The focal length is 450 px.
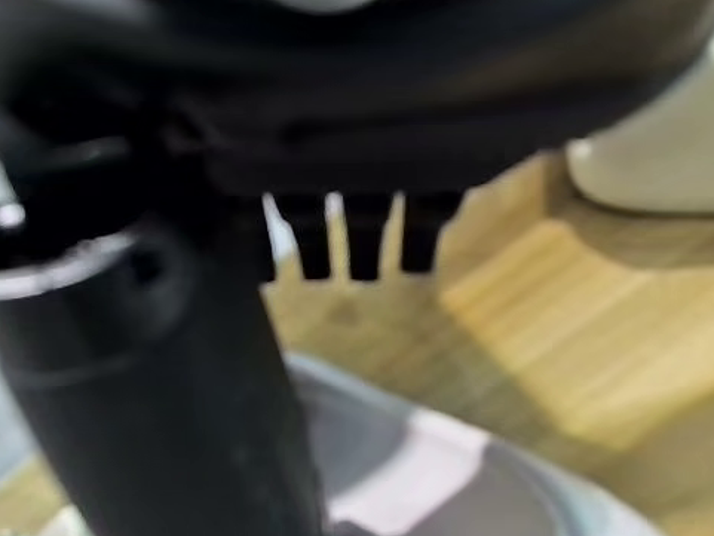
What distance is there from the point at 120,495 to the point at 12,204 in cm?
4.5

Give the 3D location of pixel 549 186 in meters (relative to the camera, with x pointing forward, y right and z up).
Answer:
(0.249, 0.107, 0.045)

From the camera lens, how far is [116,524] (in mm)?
69

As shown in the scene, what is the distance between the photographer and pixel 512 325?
0.213 meters

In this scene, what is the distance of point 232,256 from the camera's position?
0.071m

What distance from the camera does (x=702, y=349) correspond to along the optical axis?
0.134 m

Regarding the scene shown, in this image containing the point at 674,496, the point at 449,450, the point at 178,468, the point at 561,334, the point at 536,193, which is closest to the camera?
the point at 178,468

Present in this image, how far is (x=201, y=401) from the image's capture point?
0.213 feet

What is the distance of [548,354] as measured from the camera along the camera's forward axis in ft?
0.597

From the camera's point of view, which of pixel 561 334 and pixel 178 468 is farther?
pixel 561 334

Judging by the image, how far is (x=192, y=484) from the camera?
2.68 inches

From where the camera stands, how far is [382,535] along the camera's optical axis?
129 millimetres

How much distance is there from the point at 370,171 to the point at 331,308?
207 mm

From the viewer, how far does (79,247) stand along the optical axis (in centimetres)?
6.3

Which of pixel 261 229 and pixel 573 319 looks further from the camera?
pixel 573 319

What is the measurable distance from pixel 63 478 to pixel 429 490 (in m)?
0.095

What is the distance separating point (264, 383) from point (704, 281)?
0.156 meters

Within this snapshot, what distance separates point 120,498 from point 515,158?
0.076 meters

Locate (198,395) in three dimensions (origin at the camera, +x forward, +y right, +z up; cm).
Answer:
(6.4, -2.3, -1.8)

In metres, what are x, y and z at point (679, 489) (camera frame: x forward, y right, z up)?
(0.106, 0.079, -0.054)

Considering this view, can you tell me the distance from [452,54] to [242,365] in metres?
0.053

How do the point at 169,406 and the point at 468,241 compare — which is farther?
the point at 468,241

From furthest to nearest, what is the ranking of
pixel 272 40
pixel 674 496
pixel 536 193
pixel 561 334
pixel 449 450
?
pixel 536 193
pixel 561 334
pixel 449 450
pixel 674 496
pixel 272 40
